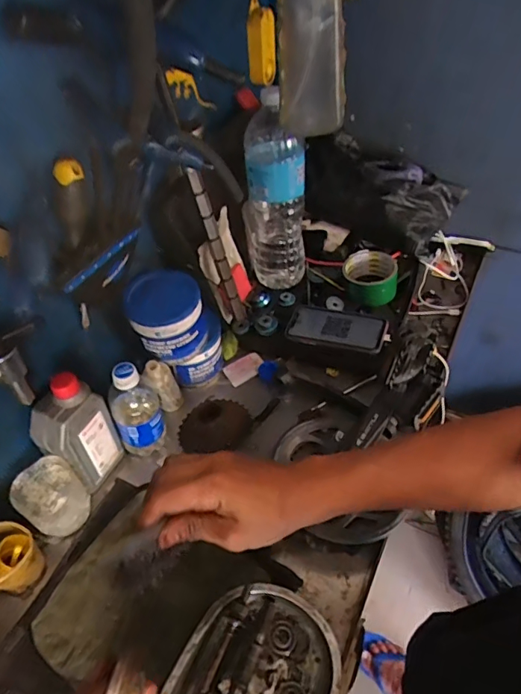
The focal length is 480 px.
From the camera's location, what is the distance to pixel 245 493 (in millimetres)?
368

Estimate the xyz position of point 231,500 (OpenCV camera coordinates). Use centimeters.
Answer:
(-2.2, 11.6, 36.6)

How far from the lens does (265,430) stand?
71.9cm

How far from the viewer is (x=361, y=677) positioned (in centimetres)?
116.5

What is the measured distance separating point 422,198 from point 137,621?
77.4cm

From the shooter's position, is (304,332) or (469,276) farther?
(469,276)

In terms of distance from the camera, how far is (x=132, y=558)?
34.8 cm

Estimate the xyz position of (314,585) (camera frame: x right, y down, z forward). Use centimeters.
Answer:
(6.4, 28.2, 56.9)

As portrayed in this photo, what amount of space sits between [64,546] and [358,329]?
0.51 m

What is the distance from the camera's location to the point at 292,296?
2.699ft

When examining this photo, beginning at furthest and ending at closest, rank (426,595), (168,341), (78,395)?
1. (426,595)
2. (168,341)
3. (78,395)

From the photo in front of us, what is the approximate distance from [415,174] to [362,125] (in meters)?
0.13

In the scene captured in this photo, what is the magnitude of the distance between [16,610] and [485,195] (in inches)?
37.45

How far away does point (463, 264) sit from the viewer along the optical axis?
3.093 ft

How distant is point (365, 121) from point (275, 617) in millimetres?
789

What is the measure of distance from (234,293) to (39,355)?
309 mm

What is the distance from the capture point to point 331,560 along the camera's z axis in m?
0.59

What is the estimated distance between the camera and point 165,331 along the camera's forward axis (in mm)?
634

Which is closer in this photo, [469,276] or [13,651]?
[13,651]

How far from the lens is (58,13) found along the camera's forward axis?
0.38 m

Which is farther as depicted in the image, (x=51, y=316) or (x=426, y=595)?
(x=426, y=595)

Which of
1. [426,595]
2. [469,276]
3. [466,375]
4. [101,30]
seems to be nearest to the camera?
[101,30]

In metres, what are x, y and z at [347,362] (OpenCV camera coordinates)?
(0.136, 0.024, 0.752)
